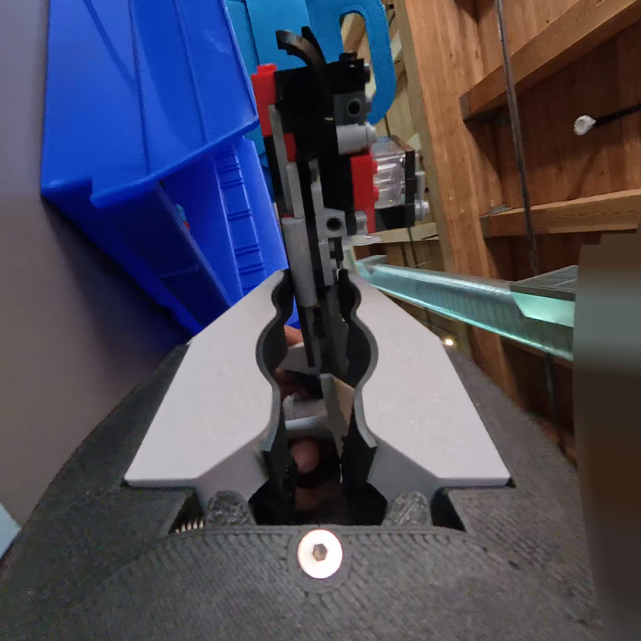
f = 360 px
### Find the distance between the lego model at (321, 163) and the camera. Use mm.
114 millimetres

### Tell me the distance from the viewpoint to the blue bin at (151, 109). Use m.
0.163 metres

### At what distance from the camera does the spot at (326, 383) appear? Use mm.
152 millimetres

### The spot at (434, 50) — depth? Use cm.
352.6 centimetres

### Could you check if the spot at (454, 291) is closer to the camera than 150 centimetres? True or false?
False

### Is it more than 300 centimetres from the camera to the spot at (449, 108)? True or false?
True

